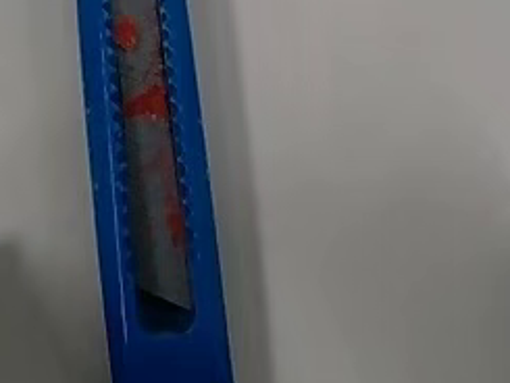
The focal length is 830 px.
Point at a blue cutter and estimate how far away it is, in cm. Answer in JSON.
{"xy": [171, 367], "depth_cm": 9.8}
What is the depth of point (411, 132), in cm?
11.3
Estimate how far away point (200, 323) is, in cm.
10.0
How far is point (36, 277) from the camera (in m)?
0.105
